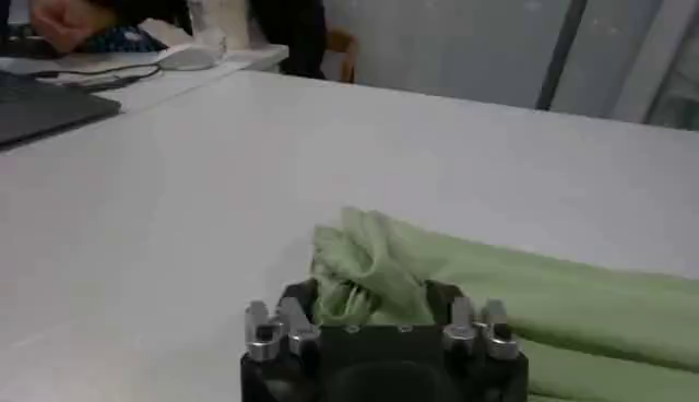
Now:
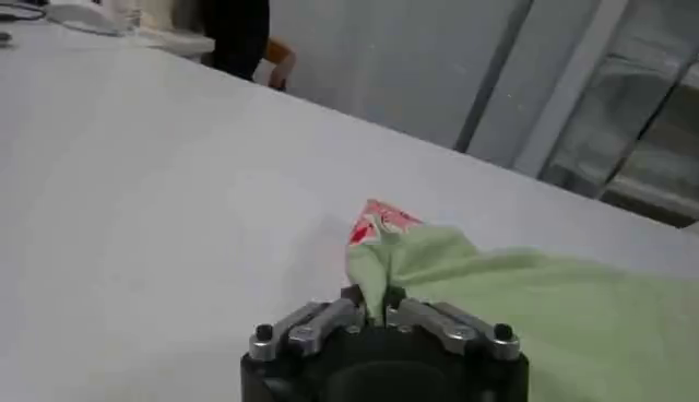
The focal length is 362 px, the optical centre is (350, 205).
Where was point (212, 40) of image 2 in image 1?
[286, 47]
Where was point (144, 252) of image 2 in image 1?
[307, 264]
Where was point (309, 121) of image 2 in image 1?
[397, 113]
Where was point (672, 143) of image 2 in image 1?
out of view
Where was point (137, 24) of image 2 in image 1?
[224, 50]
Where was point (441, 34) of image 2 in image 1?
out of view
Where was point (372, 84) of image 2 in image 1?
[439, 50]
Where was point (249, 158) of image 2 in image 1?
[358, 163]
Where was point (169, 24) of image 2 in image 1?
[248, 41]
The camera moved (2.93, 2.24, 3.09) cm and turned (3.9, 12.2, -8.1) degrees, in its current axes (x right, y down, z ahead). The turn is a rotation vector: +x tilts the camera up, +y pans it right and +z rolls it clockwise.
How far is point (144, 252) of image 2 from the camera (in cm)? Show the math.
In image 1: (307, 264)
Lens distortion: small
Without the rotation = (307, 264) rotated by (-3.9, -12.2, 8.1) degrees = (214, 281)
Parallax in x = 214 - 144 = 70 px
Pixels from centre = 214 - 350 = -136 px
Depth = (focal length · move right - pixels from centre · move ahead) / parallax = (362 · 2.93 - (-136) · 3.09) / 70 = (1060.66 - (-420.24)) / 70 = 1480.9 / 70 = 21.2 cm
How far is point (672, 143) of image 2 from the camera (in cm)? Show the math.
In image 1: out of view, so can't triangulate
Estimated depth ≈ 148.4 cm
